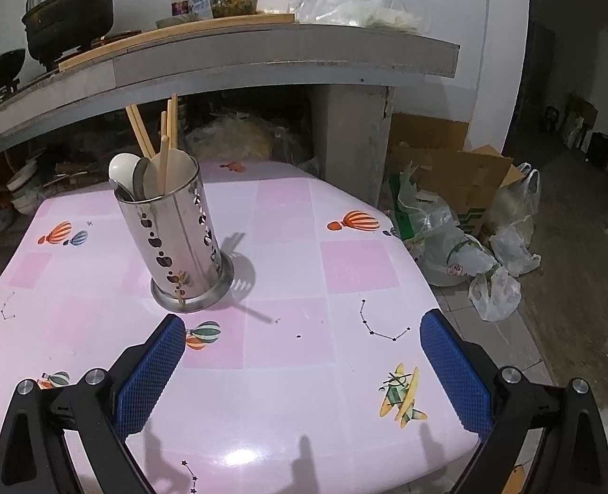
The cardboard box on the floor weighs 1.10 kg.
Compute the depth of pixel (399, 70) in camera coordinates. Answer in cm. Answer in a sentence.

I'd estimate 41.0 cm.

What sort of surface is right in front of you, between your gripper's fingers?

A pink and white patterned tabletop

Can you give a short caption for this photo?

Utensil holder on a patterned table

depth of the lone utensil holder @ (177, 235)
Answer in cm. Answer in a sentence.

Its depth is about 27.6 cm.

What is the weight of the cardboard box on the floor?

1.10 kg

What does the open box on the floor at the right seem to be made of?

Cardboard

Could you tell me how far apart pixel (278, 243) and the lone utensil holder @ (177, 235) really are (cm)? Answer in a sentence.

It comes to 17.8 cm.

